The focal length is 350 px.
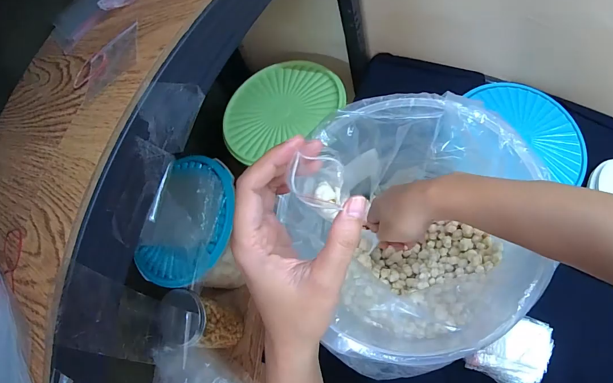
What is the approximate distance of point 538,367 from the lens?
0.971 ft

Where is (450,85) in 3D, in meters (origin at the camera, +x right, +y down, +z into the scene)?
(0.213, -0.168, 0.491)

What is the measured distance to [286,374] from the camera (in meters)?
0.21

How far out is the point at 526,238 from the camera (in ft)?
0.62

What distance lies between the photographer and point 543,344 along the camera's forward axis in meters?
0.30

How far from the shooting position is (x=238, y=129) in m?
0.58

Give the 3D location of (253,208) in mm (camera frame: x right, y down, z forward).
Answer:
(-28, 9, 185)

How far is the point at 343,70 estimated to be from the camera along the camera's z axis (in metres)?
0.63

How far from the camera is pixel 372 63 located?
0.55m

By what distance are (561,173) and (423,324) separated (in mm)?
291

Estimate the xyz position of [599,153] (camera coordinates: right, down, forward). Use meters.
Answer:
(0.411, -0.068, 0.372)

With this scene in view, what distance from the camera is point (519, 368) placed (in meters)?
0.30

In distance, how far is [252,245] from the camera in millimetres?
186

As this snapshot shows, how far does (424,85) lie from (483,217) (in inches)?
13.79

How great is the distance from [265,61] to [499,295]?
2.188 feet
